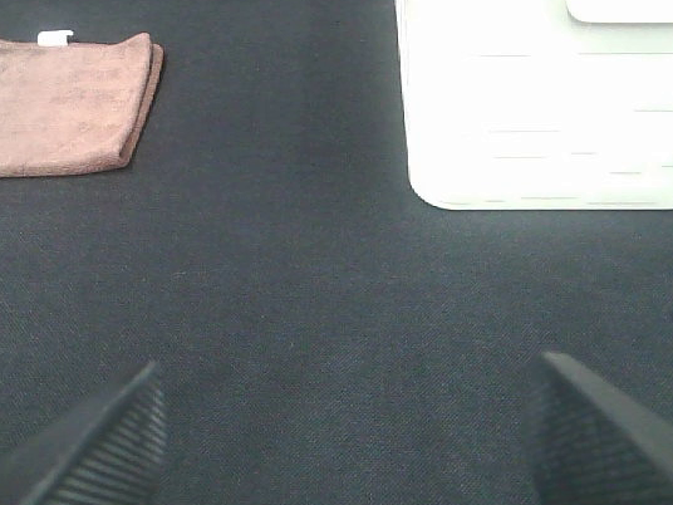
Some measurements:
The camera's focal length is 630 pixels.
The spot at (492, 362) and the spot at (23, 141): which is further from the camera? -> the spot at (23, 141)
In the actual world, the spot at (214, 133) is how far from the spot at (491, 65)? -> 256 millimeters
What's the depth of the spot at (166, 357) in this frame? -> 395 millimeters
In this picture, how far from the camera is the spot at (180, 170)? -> 497 millimeters
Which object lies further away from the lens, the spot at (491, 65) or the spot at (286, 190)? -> the spot at (286, 190)
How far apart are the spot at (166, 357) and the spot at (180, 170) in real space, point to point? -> 167 millimeters
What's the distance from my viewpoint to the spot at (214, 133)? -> 524 millimeters
